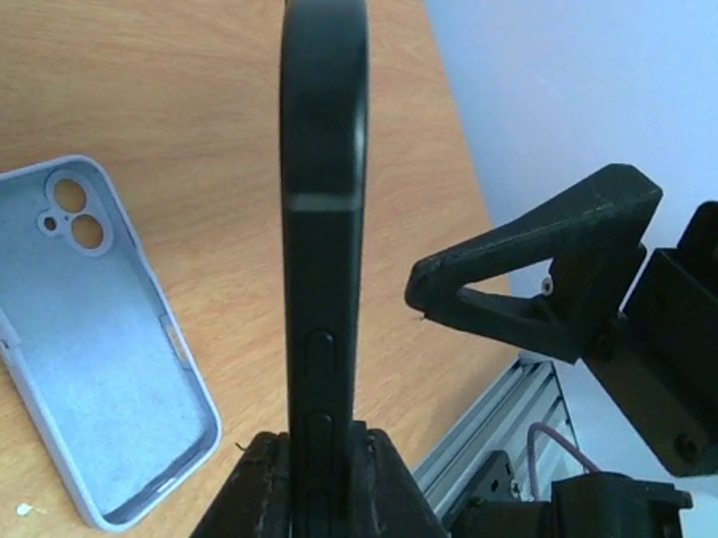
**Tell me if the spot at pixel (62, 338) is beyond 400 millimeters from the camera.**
nope

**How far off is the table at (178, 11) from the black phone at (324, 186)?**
348 millimeters

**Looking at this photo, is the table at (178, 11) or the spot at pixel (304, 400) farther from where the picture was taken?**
the table at (178, 11)

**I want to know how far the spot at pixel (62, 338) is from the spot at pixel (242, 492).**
208 millimeters

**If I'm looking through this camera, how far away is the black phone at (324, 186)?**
54 millimeters

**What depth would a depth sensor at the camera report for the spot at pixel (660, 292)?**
202 millimeters

